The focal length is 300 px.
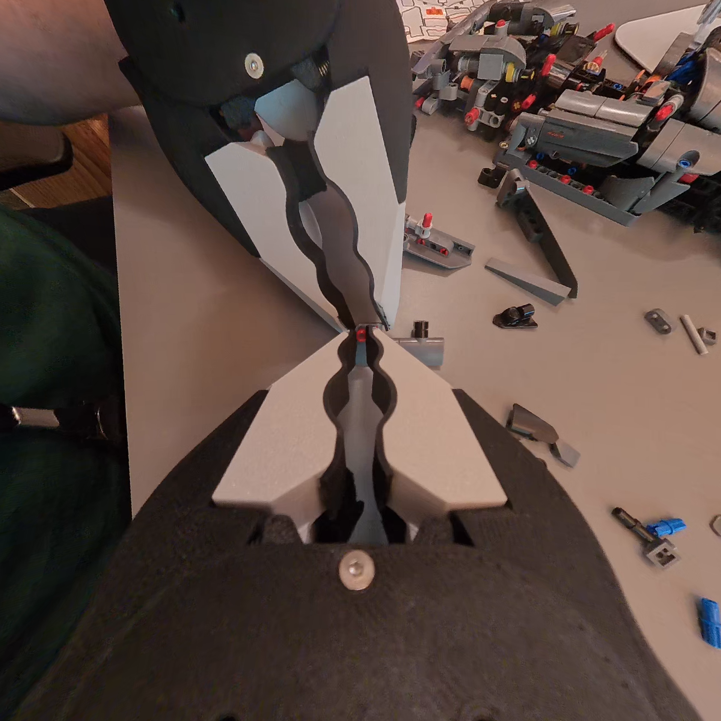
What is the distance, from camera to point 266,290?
7.47 inches

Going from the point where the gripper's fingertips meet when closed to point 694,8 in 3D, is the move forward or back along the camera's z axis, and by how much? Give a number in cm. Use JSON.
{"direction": "forward", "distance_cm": 12.9}

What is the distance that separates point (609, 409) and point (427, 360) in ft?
0.318

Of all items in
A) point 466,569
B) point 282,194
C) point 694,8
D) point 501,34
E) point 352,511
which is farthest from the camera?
point 694,8

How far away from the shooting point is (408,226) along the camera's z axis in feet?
0.627

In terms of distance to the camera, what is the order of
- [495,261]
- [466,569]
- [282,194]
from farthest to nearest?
[495,261]
[282,194]
[466,569]

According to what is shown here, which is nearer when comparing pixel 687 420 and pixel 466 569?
pixel 466 569

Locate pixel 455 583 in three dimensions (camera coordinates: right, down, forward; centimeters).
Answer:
(1.5, 3.5, 4.8)

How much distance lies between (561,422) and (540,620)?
136mm

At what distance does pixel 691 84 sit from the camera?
0.168 m

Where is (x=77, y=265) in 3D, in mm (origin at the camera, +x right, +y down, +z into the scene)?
(-175, -59, 187)

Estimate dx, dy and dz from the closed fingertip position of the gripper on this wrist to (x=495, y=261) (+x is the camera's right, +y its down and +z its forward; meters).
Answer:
(0.084, -0.047, 0.037)

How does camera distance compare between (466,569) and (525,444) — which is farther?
(525,444)

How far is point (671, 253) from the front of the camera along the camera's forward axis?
0.191 m

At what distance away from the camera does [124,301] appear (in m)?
0.188

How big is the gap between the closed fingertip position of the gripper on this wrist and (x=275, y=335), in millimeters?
57

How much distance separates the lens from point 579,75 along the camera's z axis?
201mm

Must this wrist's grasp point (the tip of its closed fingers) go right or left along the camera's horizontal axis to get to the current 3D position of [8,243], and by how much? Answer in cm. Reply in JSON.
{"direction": "left", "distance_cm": 17.0}

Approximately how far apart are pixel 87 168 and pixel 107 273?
472mm

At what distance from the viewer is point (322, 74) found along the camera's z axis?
10.4cm

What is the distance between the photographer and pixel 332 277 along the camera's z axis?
0.192m

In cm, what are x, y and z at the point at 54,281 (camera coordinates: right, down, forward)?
(-16.1, -4.2, 15.9)

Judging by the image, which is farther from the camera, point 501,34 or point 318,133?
point 501,34

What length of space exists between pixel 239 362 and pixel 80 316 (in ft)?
0.292

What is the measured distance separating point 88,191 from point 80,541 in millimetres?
644

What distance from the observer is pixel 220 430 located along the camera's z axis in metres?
0.080

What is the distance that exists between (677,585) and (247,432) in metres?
0.190
